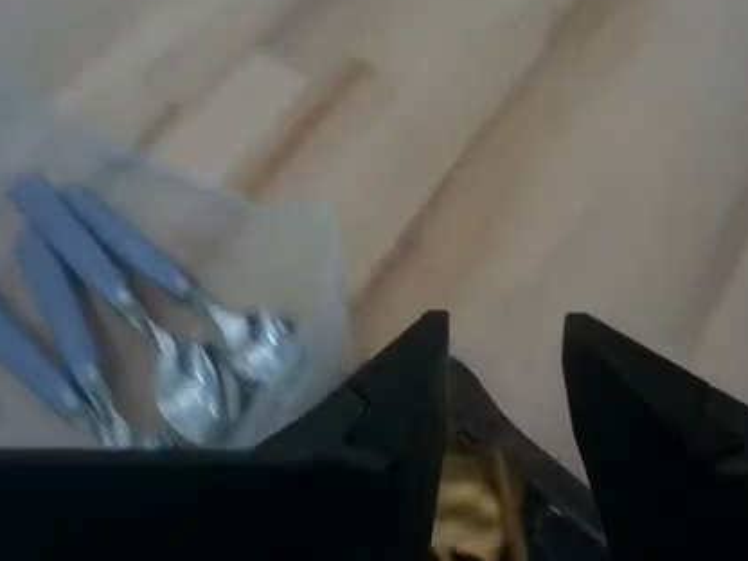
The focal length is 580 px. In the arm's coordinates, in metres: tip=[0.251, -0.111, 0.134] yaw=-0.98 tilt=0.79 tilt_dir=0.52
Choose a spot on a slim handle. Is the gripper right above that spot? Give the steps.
Slim handle: at (44, 209)
Going straight down, the gripper lands at: (466, 434)
Offset right in the image ≈ -0.198 m
Offset up in the image ≈ 0.103 m
Image right, in the arm's axes = (cos(yaw), sin(yaw)) = (cos(-0.98), sin(-0.98)) = (0.557, -0.830)
Image up, in the arm's axes = (-sin(yaw), cos(yaw)) = (0.830, 0.557)
Move = offset right × image right + offset up × image up = -0.198 × (0.557, -0.830) + 0.103 × (0.830, 0.557) = (-0.025, 0.222) m
Target = tip + move = (0.251, -0.111) + (-0.025, 0.222) = (0.226, 0.111) m
Length of the move = √((-0.025)² + 0.222²) = 0.223 m
Lined up (within 0.02 m)? 0.223 ≥ 0.02, so no
